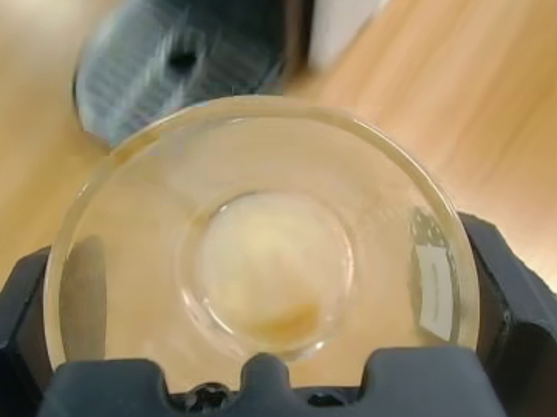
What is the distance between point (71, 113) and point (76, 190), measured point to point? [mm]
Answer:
~42 millimeters
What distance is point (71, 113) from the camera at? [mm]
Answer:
~243 millimeters
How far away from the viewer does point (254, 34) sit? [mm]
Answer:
~213 millimeters
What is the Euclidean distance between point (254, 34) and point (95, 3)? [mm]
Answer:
~105 millimeters
